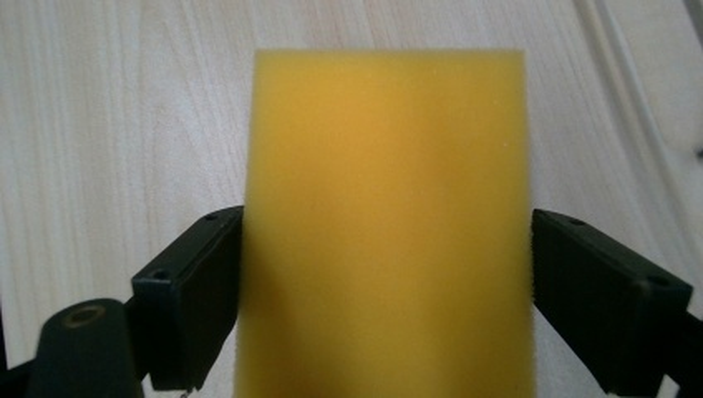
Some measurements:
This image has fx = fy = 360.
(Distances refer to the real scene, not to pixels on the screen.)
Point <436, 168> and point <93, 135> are 12.5 cm apart.
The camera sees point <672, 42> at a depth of 12.3 cm.
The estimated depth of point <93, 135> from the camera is 13.0 cm.
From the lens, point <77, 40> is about 13.5 cm away.
